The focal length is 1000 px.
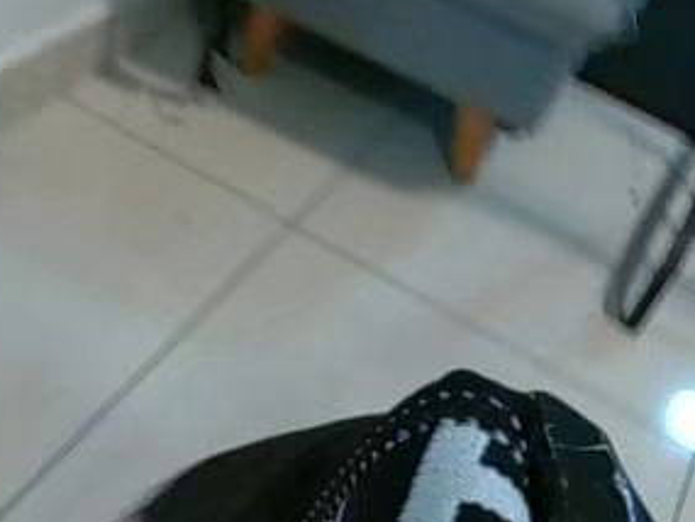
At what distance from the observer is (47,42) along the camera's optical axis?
1171 mm

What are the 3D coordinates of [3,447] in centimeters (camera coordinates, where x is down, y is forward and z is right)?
(16.7, 91.0, -30.4)

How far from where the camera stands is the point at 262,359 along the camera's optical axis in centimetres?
104.1

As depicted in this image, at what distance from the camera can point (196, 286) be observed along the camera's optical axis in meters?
1.086

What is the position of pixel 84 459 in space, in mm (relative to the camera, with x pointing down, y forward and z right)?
(181, 919, -237)

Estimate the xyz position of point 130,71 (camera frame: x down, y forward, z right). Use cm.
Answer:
(-23.8, 130.0, -27.2)

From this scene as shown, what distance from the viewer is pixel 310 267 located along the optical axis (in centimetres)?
115.1

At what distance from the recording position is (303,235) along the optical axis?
3.883ft

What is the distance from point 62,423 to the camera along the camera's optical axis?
0.938 m

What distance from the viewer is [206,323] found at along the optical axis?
1054 millimetres

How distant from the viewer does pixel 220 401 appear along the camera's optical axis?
99.3 cm

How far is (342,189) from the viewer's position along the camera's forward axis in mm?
1258
